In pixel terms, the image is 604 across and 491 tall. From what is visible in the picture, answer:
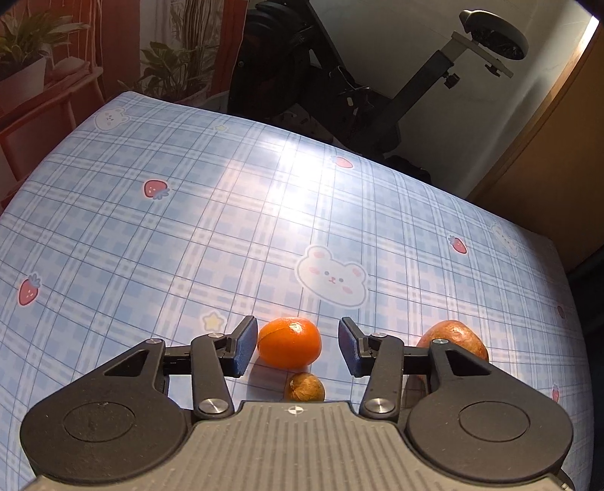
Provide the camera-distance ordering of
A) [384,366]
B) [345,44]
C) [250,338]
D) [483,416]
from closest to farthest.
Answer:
[483,416] < [384,366] < [250,338] < [345,44]

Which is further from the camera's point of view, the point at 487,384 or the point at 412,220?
the point at 412,220

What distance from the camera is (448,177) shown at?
0.961 meters

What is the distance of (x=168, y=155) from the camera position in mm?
273

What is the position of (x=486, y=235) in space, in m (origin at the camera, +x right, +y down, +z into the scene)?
(0.279, -0.031, 0.345)

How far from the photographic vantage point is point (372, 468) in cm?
4.1

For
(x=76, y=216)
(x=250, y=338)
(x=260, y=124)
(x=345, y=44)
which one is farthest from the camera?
(x=345, y=44)

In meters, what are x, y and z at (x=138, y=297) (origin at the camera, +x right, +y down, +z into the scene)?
(-0.119, 0.031, 0.189)

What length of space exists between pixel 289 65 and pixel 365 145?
39.1 cm

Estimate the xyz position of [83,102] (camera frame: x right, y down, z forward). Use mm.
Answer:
(-519, -375, 465)

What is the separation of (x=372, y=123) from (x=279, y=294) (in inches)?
30.56

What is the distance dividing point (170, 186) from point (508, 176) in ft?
1.883

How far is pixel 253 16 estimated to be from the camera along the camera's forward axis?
27.97 inches

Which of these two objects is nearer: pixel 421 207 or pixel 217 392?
pixel 217 392

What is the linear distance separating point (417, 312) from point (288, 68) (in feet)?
3.047

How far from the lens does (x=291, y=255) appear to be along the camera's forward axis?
0.243 meters

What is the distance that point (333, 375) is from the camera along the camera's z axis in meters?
0.196

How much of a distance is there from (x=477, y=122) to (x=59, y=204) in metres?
1.182

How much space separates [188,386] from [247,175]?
0.208 meters

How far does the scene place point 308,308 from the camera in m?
0.221

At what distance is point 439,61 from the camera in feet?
1.876

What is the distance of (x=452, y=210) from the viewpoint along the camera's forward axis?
1.147 ft

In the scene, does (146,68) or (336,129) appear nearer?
(146,68)
